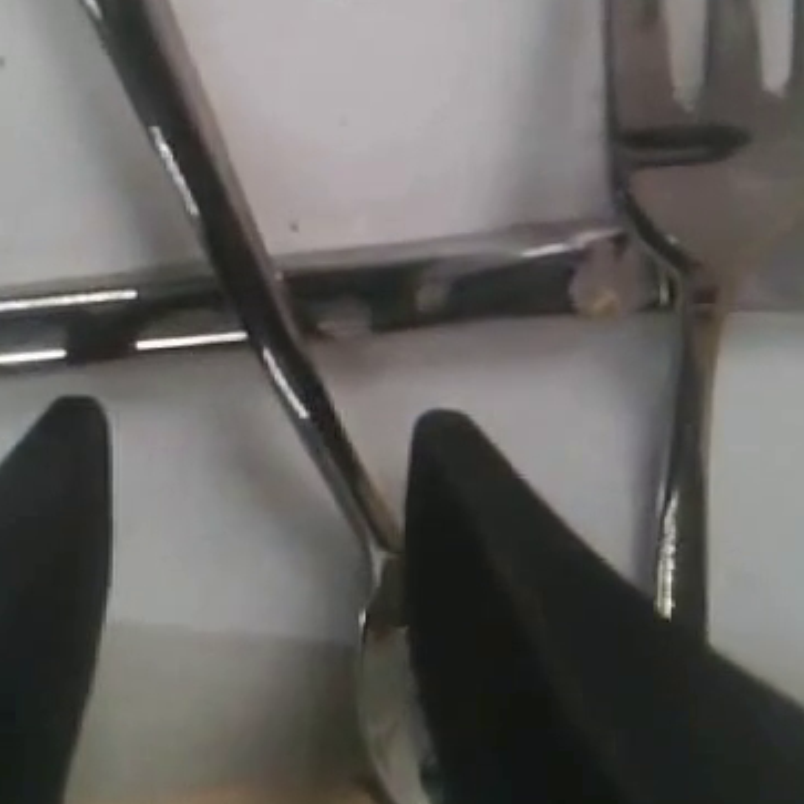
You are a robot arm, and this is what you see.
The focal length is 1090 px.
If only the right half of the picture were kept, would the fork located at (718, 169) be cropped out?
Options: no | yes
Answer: no
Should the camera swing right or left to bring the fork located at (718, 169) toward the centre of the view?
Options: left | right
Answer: right
